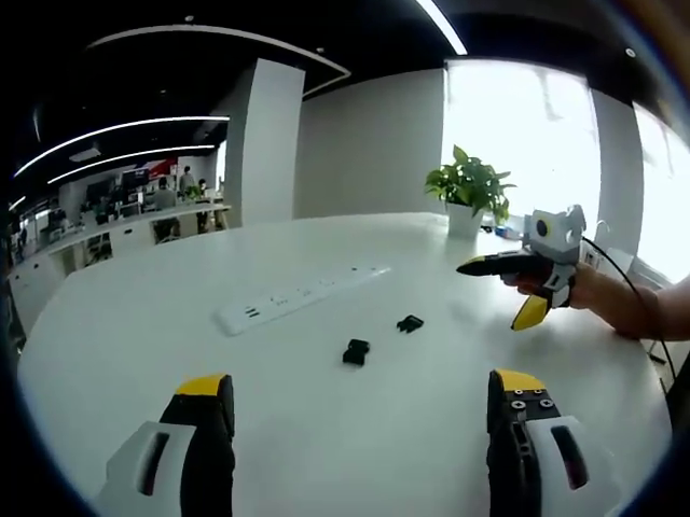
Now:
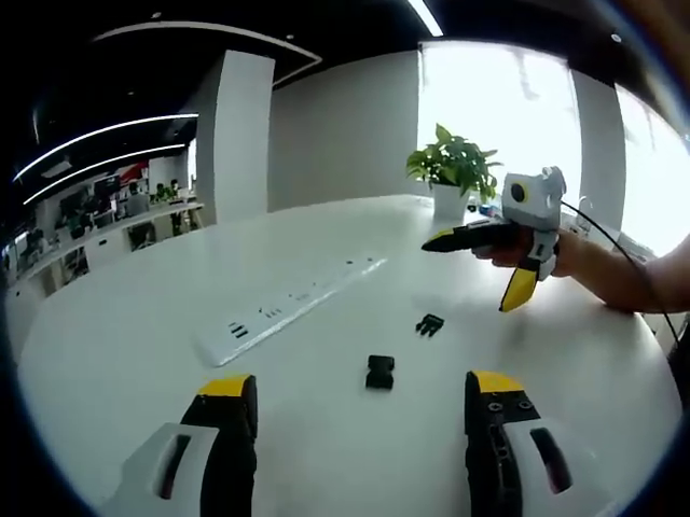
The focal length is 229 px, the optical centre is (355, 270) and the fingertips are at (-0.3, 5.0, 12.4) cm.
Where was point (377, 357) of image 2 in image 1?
[358, 341]
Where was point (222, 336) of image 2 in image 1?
[238, 314]
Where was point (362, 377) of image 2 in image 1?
[341, 355]
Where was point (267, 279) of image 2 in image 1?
[281, 276]
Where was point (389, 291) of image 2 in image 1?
[387, 295]
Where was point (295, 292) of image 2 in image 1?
[303, 287]
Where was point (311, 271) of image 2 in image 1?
[319, 273]
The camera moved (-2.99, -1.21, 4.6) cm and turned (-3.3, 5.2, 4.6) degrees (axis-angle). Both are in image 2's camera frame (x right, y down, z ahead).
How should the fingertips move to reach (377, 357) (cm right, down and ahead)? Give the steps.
Same point in image 1: (358, 341)
Lens distortion: small
Without the rotation = (358, 341) rotated by (3.3, -5.2, -4.6) degrees = (342, 327)
Shift in x = 342 - 377 = -35 px
Pixels from centre = 342 - 355 = -13 px
Depth = (focal length * move right - pixels from centre * move ahead) / shift = (229 * (-2.99) - (-13) * 4.6) / (-35) = (-684.71 - (-59.8)) / (-35) = -624.91 / (-35) = 17.9 cm
Right of the camera: about 1.8 cm
Down from the camera: about 7.2 cm
Offset = (right, down, depth) - fingertips = (1.8, 7.2, 17.9) - (-0.3, 5.0, 12.4) = (2.1, 2.2, 5.5) cm
Between the fingers? no
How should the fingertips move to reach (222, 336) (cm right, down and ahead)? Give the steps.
Same point in image 1: (238, 314)
Lens distortion: too large to triangulate
Estimated depth: about 18.8 cm
Right of the camera: about -12.8 cm
Down from the camera: about 6.4 cm
Offset = (right, down, depth) - fingertips = (-12.8, 6.4, 18.8) - (-0.3, 5.0, 12.4) = (-12.5, 1.4, 6.4) cm
Between the fingers? no
